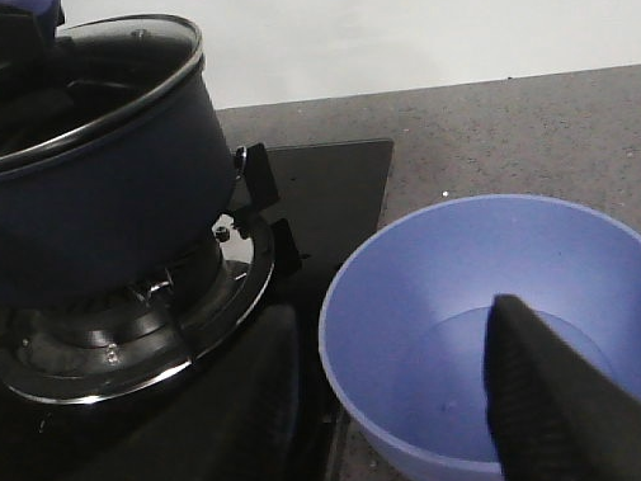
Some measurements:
Does the pot at (111, 173) appear somewhere other than right of the photo's centre?
A. yes B. no
A.
If you guide a person sharing the camera's view toward the pot at (111, 173) by clock directions, with 12 straight ahead, is it closer to 9 o'clock or 3 o'clock?
A. 3 o'clock B. 9 o'clock
B.
